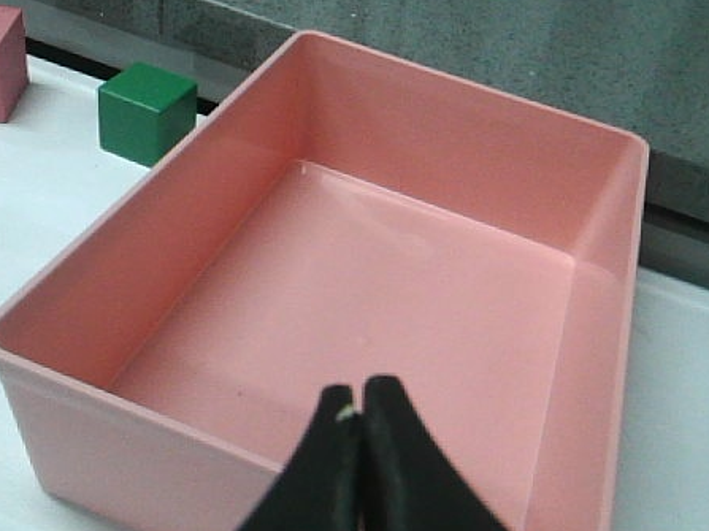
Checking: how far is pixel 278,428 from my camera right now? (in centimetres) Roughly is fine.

40cm

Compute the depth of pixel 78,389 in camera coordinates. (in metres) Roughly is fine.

0.28m

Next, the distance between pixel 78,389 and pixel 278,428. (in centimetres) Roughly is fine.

14cm

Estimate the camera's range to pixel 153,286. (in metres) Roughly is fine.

0.41m

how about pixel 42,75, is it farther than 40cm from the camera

yes

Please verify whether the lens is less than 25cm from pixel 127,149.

no

